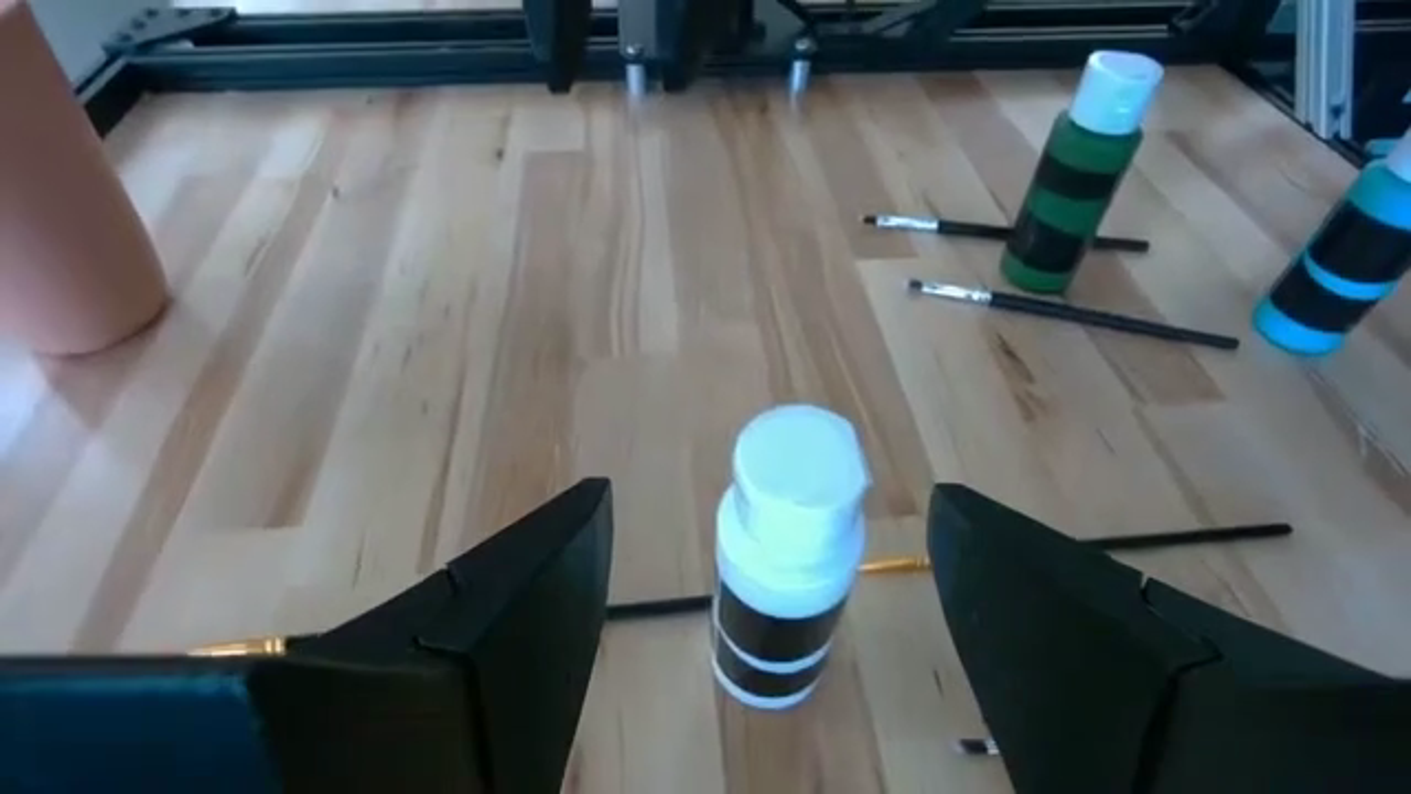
Shifting my gaze from the green bottle seen at (1094,135) to the tiny white-capped bottle seen at (790,528) in this shot, do my eyes move right or left?
Answer: Left.
When pixel columns are numbered from the right, which object has the smaller column index, the green bottle seen at (1094,135) or the tiny white-capped bottle seen at (790,528)?
Answer: The green bottle.
When painting this scene from back to front, would the tiny white-capped bottle seen at (790,528) be painted after the green bottle seen at (1094,135)?
Answer: Yes.
Suppose the green bottle seen at (1094,135) and the tiny white-capped bottle seen at (790,528) were aligned directly in front of the lens, one behind the other. Which would hide the other, the green bottle seen at (1094,135) or the tiny white-capped bottle seen at (790,528)?
Answer: The tiny white-capped bottle.
In standard image coordinates, where y grows downward, which of the tiny white-capped bottle seen at (790,528) or the green bottle seen at (1094,135) has the smaller y value?
Answer: The green bottle.
